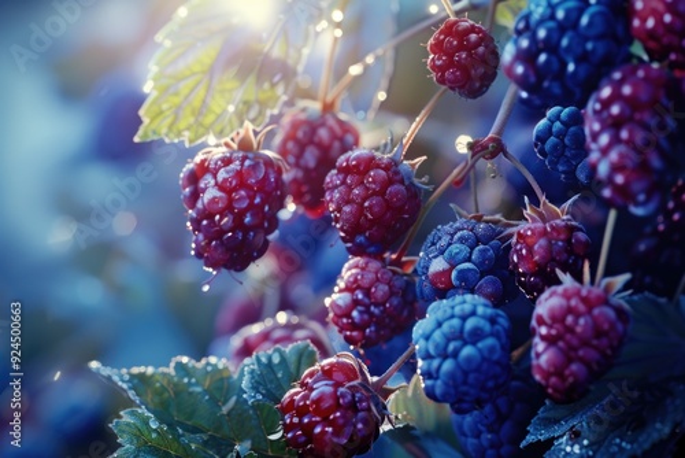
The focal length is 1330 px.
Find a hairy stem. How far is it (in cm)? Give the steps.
Location: (606, 244)
Opposite edges: (596, 284), (613, 207)
Span in the image = sqrt((613 - 596)**2 + (284 - 207)**2) = 79 px
Real span ~ 1.3 cm
Depth = focal length * real span / span in the image = 1330 * 1.3 / 79 = 21.9 cm
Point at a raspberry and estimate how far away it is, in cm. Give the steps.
Location: (233, 200)
Opposite edges: (223, 268), (245, 124)
Span in the image = sqrt((245 - 223)**2 + (268 - 124)**2) = 146 px
Real span ~ 3.0 cm
Depth = focal length * real span / span in the image = 1330 * 3.0 / 146 = 27.3 cm
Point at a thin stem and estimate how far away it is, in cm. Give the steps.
Location: (329, 73)
Opposite edges: (322, 110), (336, 26)
Span in the image = sqrt((336 - 322)**2 + (110 - 26)**2) = 85 px
Real span ~ 2.0 cm
Depth = focal length * real span / span in the image = 1330 * 2.0 / 85 = 31.3 cm
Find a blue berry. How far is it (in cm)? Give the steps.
Location: (463, 351)
Opposite edges: (462, 295), (463, 412)
Span in the image = sqrt((463 - 462)**2 + (412 - 295)**2) = 117 px
Real span ~ 2.0 cm
Depth = focal length * real span / span in the image = 1330 * 2.0 / 117 = 22.7 cm
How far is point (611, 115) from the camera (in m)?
0.204
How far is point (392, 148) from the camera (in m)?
0.269
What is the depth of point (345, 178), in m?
0.265
